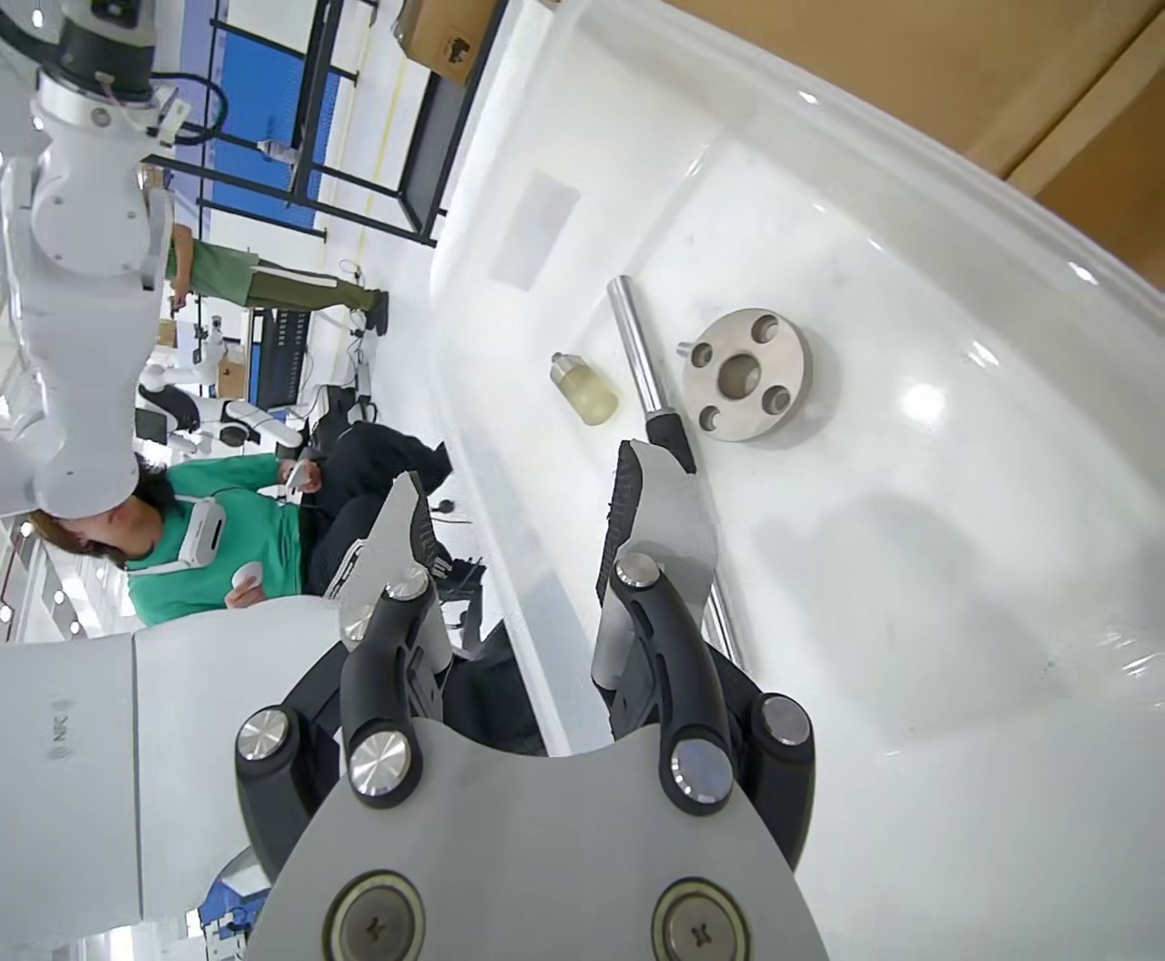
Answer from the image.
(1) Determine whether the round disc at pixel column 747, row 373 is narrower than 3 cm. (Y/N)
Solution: N.
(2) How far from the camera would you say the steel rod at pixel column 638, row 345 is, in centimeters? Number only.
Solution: 25.1
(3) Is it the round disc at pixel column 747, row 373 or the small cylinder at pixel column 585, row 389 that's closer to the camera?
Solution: round disc
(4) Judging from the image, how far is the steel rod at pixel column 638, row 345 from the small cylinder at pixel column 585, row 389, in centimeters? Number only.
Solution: 4.3
